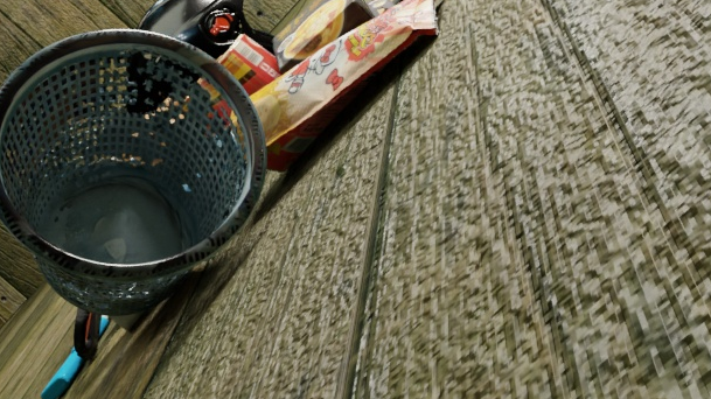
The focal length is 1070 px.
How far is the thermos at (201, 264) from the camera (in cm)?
105.7
